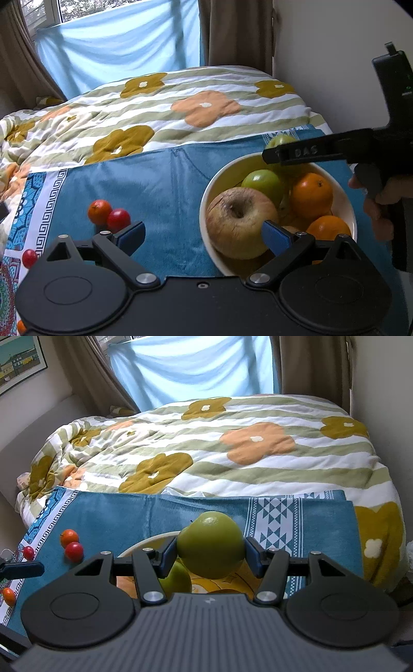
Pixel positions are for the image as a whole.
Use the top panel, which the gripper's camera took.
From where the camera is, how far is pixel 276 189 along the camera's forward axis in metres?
0.204

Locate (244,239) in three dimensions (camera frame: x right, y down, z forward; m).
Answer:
(0.036, 0.051, 0.158)

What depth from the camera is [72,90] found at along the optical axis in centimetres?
120.4

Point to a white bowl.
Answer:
(348,204)

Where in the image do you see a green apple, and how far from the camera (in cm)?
(263,182), 20.7 cm

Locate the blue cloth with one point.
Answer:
(159, 186)

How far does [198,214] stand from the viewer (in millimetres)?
246

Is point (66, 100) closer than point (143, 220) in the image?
No

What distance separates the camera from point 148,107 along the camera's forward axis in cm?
80.0

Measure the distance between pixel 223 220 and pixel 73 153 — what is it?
0.761 meters

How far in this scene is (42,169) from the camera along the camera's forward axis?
0.625 m

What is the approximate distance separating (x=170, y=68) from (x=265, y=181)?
1446mm

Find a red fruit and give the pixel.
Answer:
(118, 220)

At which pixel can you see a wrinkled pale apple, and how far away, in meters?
[234, 220], 0.168 meters

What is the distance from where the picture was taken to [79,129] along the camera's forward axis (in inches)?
30.01

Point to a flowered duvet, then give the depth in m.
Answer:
[180,108], 0.763 m

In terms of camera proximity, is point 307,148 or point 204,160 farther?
point 204,160

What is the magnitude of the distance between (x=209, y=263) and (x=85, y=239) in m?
0.177

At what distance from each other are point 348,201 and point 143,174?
0.306 metres

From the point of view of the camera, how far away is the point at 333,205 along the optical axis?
22.0 cm

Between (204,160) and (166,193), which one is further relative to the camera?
(204,160)

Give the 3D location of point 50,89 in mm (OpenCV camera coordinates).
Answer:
(-1246, -728, 1062)

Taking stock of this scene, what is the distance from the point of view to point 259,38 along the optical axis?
1.062 m
